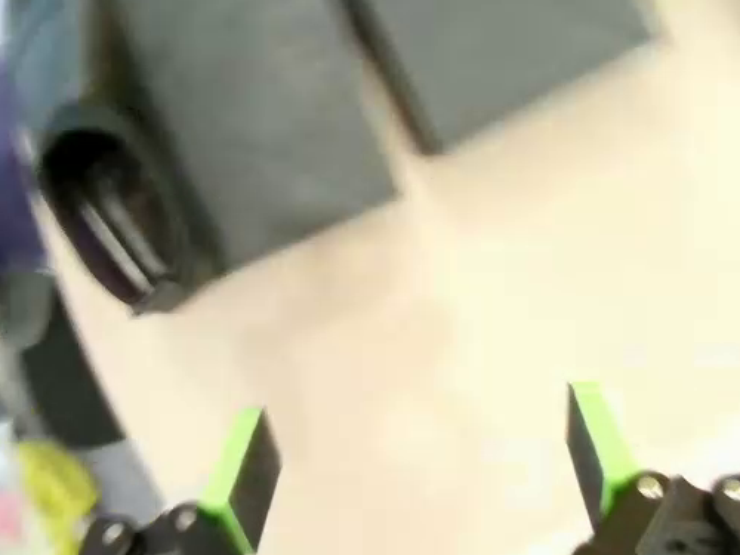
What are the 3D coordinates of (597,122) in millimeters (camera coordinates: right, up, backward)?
(194, 133, -421)

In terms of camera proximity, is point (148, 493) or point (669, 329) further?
point (148, 493)

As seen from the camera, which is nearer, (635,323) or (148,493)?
(635,323)

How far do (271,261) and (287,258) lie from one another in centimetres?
1.4

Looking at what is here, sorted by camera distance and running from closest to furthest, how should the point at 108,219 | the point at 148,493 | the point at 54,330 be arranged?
1. the point at 108,219
2. the point at 54,330
3. the point at 148,493

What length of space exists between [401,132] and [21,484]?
1391mm

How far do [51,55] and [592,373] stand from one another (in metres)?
0.482

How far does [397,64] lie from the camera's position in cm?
34.6

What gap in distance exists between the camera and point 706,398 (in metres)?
0.425

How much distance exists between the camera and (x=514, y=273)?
425 mm

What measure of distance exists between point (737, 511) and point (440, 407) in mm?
354

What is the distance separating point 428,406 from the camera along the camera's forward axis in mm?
429

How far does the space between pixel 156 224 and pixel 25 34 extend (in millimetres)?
182

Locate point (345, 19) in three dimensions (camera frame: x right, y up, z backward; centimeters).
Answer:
(-2.2, 20.3, -39.3)

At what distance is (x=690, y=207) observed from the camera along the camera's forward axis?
16.56 inches

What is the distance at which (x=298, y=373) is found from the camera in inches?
16.92

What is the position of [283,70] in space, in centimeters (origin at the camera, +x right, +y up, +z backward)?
(-5.9, 13.7, -33.8)

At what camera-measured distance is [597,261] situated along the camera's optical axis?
16.68 inches

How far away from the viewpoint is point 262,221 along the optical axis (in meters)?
0.361

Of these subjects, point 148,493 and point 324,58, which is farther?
point 148,493

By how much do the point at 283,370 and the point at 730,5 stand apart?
56.4cm

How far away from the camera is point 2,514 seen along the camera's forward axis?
1149mm

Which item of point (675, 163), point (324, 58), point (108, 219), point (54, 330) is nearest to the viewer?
point (108, 219)
